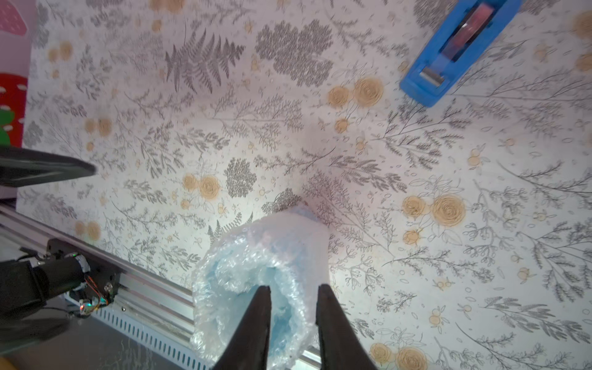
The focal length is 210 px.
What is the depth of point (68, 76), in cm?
42.9
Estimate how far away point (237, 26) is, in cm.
33.5
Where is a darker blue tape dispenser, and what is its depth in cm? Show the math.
Pixel: (478, 19)
Opposite edges: (440, 26), (477, 58)
Size in pixels = √((477 - 440)² + (58 - 26)²) = 49 px
True size ≈ 5.2 cm
Depth = focal length · true size / size in pixels = 210 · 5.2 / 49 = 22.3 cm
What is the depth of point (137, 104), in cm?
38.9
